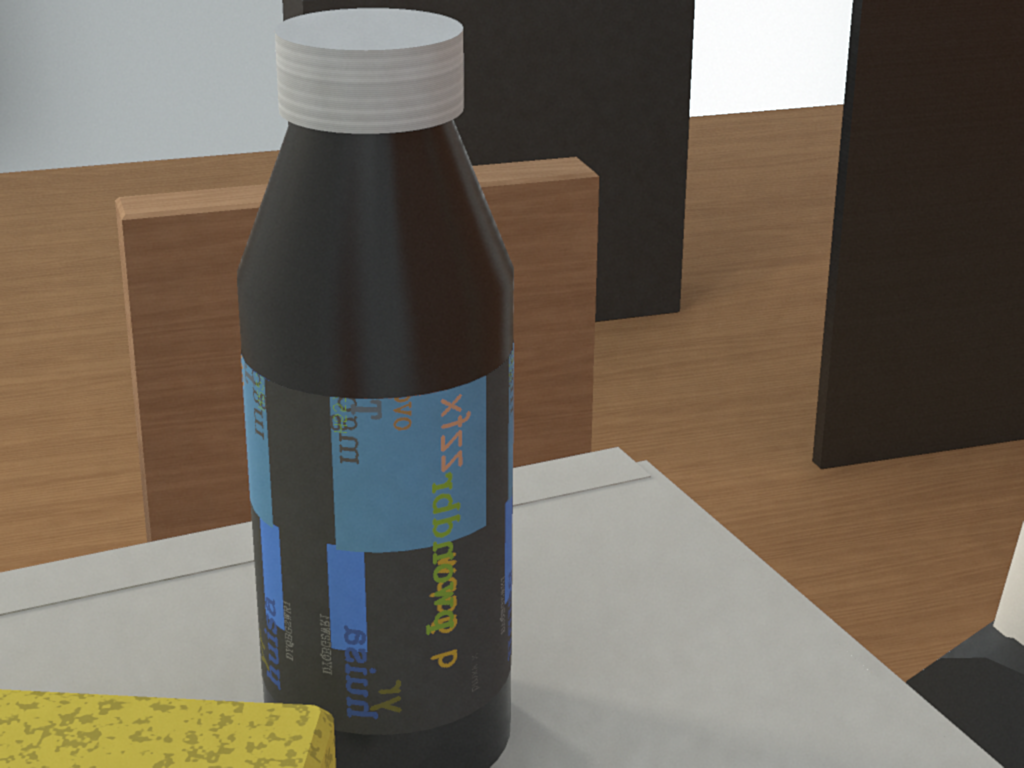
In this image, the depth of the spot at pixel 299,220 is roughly 0.27 meters.
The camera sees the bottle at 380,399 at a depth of 0.27 meters.
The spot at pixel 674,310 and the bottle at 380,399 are 3.51 meters apart.
